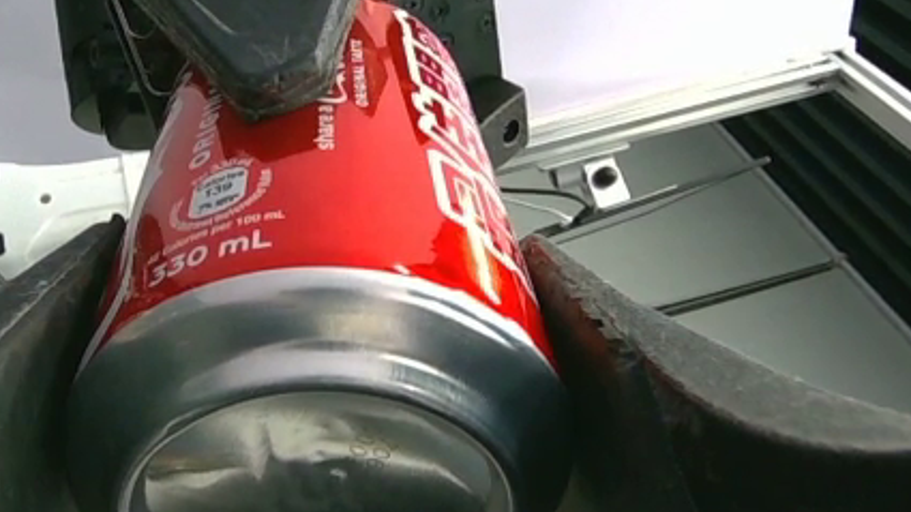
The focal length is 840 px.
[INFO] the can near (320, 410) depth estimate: 9.3 centimeters.
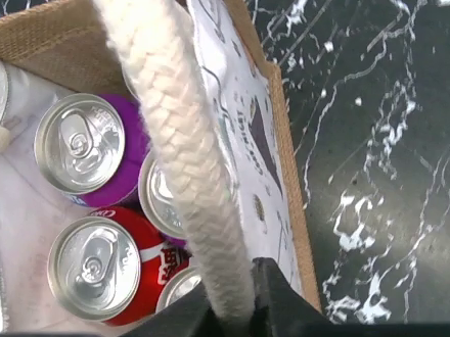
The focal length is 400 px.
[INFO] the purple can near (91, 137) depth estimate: 20.7 centimeters.
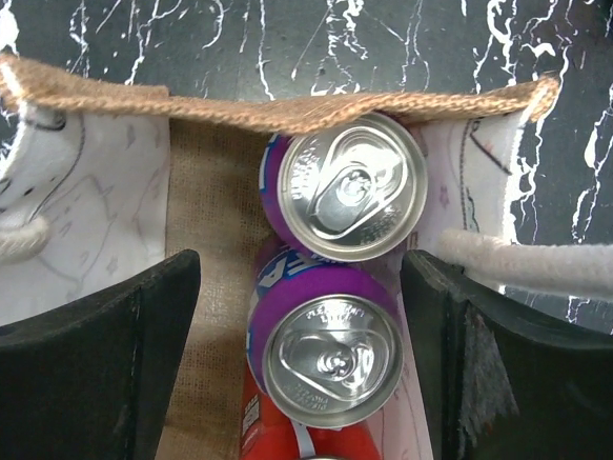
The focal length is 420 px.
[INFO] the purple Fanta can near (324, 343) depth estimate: 15.1 centimeters.
